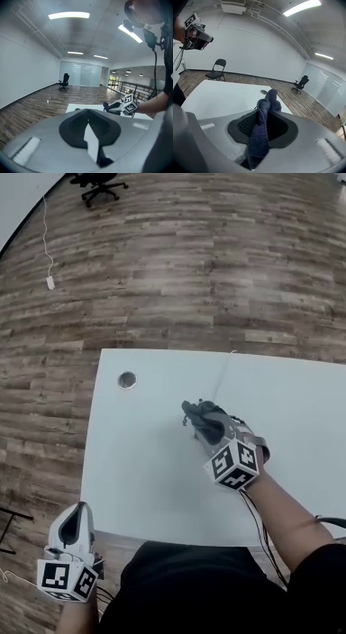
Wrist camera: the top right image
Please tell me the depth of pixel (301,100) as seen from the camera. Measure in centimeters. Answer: 181.1 cm
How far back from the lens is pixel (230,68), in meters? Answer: 2.230 m
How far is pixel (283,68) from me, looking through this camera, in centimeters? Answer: 299.9 cm
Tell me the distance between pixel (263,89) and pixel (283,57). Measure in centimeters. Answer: 306.3 cm
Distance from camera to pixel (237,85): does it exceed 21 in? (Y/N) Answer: N
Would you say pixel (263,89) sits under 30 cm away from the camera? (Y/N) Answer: N
